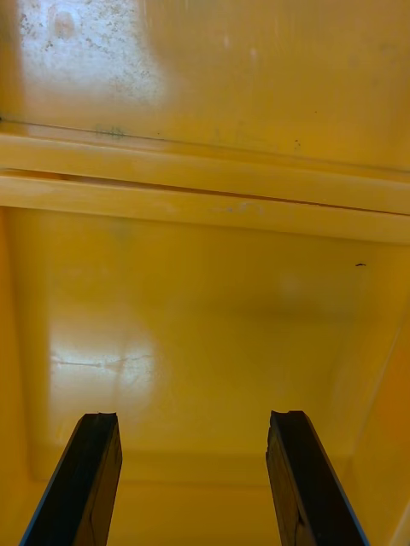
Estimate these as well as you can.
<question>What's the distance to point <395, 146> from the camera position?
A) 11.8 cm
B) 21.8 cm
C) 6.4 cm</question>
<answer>B</answer>
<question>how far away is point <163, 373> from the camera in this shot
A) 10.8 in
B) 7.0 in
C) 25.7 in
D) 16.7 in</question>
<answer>A</answer>
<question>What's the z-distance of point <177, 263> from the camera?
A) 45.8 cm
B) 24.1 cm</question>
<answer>B</answer>
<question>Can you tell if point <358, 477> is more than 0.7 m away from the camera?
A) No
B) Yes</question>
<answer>A</answer>
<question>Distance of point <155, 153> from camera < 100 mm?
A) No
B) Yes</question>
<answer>A</answer>
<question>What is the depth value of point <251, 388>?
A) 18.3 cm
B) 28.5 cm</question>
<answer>B</answer>
